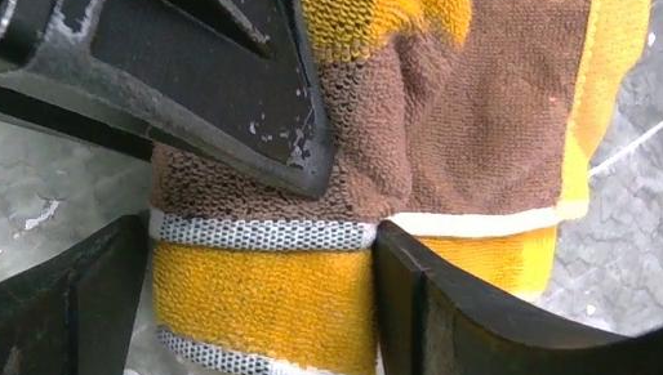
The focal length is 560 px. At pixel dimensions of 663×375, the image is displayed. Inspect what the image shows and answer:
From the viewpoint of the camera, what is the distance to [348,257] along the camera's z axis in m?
0.130

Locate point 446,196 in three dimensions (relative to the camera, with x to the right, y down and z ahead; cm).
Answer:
(3.1, 0.2, 15.8)

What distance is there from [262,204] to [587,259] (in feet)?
0.495

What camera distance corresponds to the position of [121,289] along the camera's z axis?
127mm

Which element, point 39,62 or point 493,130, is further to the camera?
point 493,130

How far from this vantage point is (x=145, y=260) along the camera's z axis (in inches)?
5.80

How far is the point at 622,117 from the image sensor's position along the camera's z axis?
8.87 inches

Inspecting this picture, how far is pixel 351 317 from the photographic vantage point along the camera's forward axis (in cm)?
13.2

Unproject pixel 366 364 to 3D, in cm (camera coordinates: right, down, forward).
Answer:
(0.8, 4.2, 13.6)

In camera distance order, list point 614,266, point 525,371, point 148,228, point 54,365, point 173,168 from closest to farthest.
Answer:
point 525,371 < point 54,365 < point 173,168 < point 148,228 < point 614,266

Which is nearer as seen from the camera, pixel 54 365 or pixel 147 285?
pixel 54 365

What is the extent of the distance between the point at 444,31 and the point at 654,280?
6.57 inches

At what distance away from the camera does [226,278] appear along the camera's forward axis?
0.419 ft

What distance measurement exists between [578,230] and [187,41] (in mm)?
179

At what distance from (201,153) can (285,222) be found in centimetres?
3.2

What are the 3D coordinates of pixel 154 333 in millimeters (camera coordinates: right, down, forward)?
(-50, 41, 155)

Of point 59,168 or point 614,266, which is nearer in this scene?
point 59,168

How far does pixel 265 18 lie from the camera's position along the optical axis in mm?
104

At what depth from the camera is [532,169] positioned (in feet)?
0.546

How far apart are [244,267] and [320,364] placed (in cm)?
2.8

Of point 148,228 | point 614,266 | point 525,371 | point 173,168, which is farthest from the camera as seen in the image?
point 614,266

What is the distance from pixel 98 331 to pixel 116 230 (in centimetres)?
2.6

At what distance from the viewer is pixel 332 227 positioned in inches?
5.03
